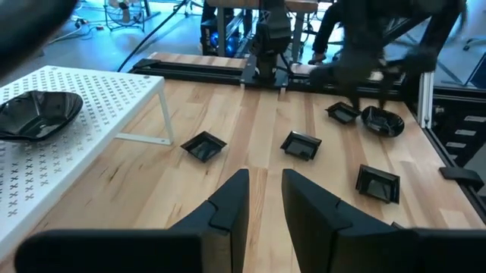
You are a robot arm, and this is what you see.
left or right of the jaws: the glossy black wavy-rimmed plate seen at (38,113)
My answer: left.
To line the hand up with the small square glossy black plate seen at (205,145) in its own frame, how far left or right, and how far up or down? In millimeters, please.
The alignment correction needed for the small square glossy black plate seen at (205,145) in the gripper's own frame is 85 millimeters left and 113 millimeters down.
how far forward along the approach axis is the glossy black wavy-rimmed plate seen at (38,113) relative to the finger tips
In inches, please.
7.4 inches in the pointing direction.
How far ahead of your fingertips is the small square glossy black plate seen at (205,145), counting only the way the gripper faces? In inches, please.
Something like 13.1 inches.
